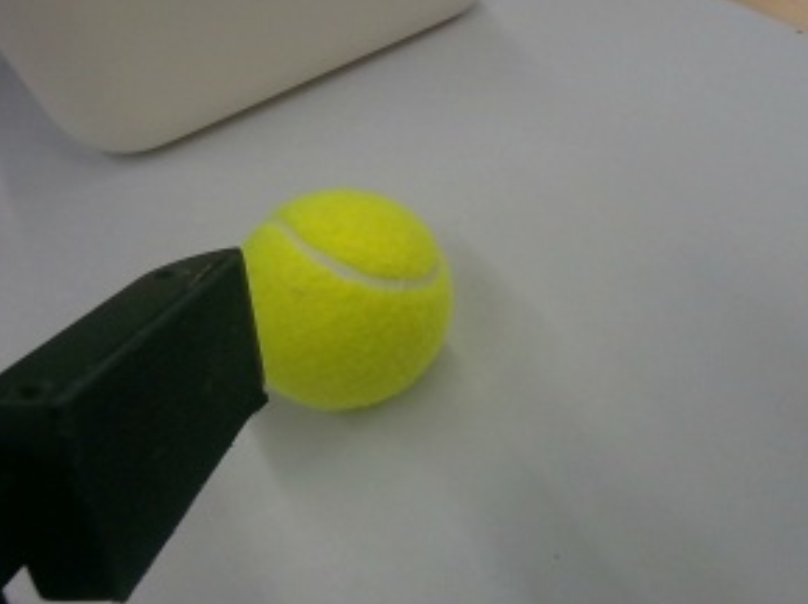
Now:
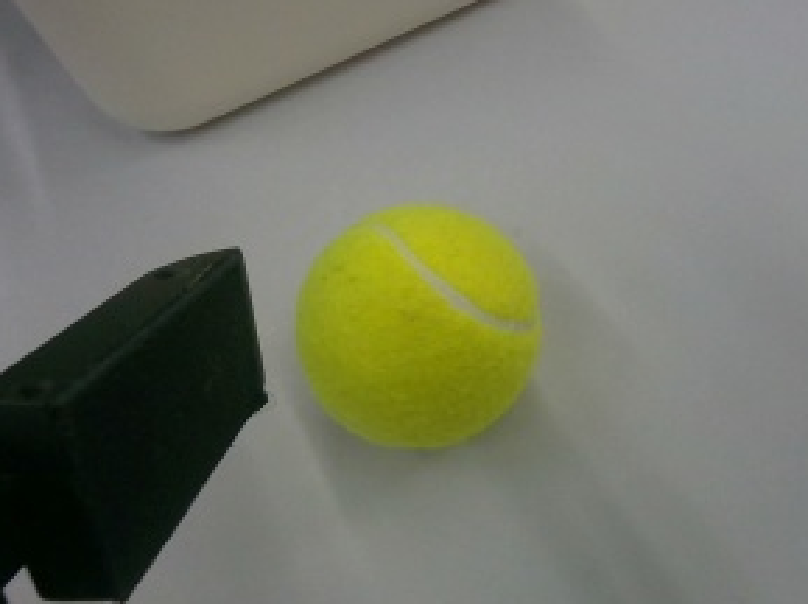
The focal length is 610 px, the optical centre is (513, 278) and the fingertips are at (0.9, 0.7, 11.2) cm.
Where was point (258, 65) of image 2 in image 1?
[215, 89]
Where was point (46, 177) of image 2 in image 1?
[11, 198]
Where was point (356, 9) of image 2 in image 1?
[307, 37]
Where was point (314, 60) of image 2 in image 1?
[269, 84]
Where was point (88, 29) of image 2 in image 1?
[57, 52]
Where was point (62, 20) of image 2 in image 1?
[35, 45]
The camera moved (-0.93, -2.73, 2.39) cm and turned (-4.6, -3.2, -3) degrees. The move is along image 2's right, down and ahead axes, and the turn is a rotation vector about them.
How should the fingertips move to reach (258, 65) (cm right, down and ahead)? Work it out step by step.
In image 1: (215, 89)
Lens distortion: small
With the camera's turn undone = (215, 89) rotated by (4.6, 3.2, 3) degrees = (260, 25)
Disparity in y = 25 - 65 = -40 px
Pixels from centre = 25 - 278 = -253 px
Depth = (focal length * move down - pixels from centre * move ahead) / disparity = (610 * (-2.73) - (-253) * 2.39) / (-40) = (-1665.3 - (-604.67)) / (-40) = -1060.63 / (-40) = 26.5 cm
Right of the camera = (x - centre x) * depth / focal length = (258 - 513) * 26.5 / 610 = -11.1 cm
Down from the camera = (y - centre y) * depth / focal length = (65 - 278) * 26.5 / 610 = -9.3 cm
Offset = (right, down, depth) - fingertips = (-11.1, -9.3, 26.5) - (0.9, 0.7, 11.2) = (-12.0, -10.0, 15.3) cm
If I closed now, would that point be between the fingertips? no
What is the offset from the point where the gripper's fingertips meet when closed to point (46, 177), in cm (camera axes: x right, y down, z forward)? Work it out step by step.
In image 1: (11, 198)
Lens distortion: small
With the camera's turn undone = (11, 198) rotated by (4.6, 3.2, 3) degrees = (65, 127)
Disparity in y = 127 - 177 = -50 px
Pixels from centre = 127 - 278 = -151 px
Depth = (focal length * move down - pixels from centre * move ahead) / disparity = (610 * (-2.73) - (-151) * 2.39) / (-50) = (-1665.3 - (-360.89)) / (-50) = -1304.41 / (-50) = 26.1 cm
Right of the camera: about -20.2 cm
Down from the camera: about -4.4 cm
Offset = (right, down, depth) - fingertips = (-20.2, -4.4, 26.1) - (0.9, 0.7, 11.2) = (-21.1, -5.1, 14.9) cm
If I closed now, would that point be between the fingertips? no
